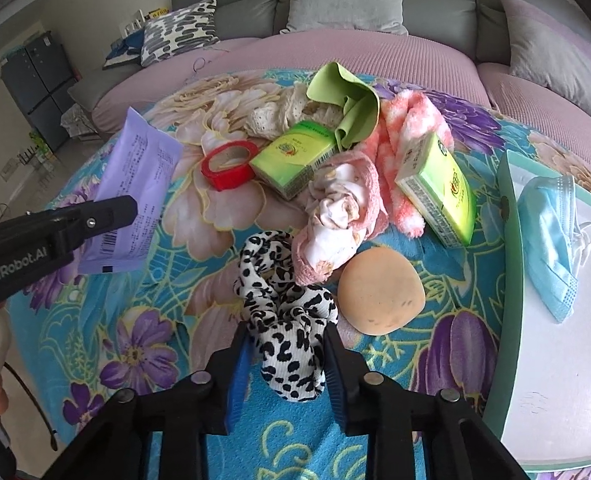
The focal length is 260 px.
the green tissue pack at x=294, y=158 camera depth: 19.1cm
depth of the round beige sponge at x=381, y=292: 13.0cm
direct distance the round beige sponge at x=381, y=292–the bunched pink-and-white garment at x=338, y=217: 4.7cm
deeper of the spot at pixel x=394, y=74 and the floral cloth at x=178, y=301: the spot at pixel x=394, y=74
the spot at pixel x=205, y=311 or the spot at pixel x=362, y=476 in front: the spot at pixel x=362, y=476
the lime cloth at x=343, y=98 camera depth: 19.8cm
the spotted black-and-white scrunchie at x=284, y=301 camera range: 12.4cm
